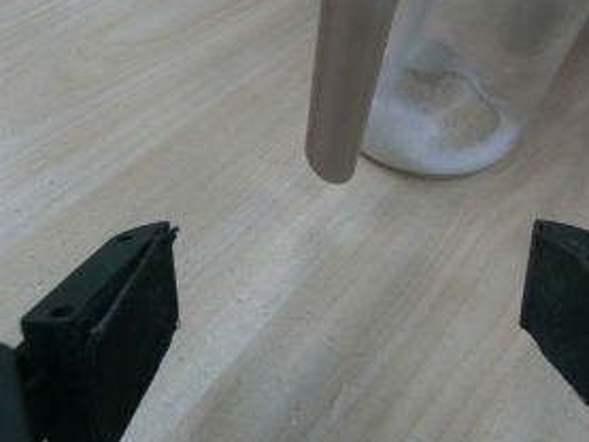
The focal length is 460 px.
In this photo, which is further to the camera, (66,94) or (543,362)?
(66,94)

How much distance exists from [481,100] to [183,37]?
0.466 feet

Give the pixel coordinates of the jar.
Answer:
[458,75]

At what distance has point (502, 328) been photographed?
5.48 inches

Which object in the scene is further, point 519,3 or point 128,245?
point 519,3

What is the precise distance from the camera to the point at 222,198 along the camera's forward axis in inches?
6.53

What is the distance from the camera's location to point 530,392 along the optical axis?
128mm

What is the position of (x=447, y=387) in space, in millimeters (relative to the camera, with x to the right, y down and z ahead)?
(43, 47, 129)

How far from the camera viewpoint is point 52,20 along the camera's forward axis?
22.6 cm

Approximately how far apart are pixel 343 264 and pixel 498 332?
2.04 inches

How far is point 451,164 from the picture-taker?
167mm

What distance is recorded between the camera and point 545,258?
0.083m

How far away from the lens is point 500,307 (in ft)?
0.470

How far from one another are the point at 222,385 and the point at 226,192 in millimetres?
68

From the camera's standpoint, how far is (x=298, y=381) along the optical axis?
0.130 m

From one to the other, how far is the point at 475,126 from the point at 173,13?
0.159 m

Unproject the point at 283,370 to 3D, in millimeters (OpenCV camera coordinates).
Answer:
(-3, 42, 131)

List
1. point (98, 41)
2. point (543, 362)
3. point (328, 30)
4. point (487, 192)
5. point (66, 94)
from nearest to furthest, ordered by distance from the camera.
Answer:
point (328, 30)
point (543, 362)
point (487, 192)
point (66, 94)
point (98, 41)
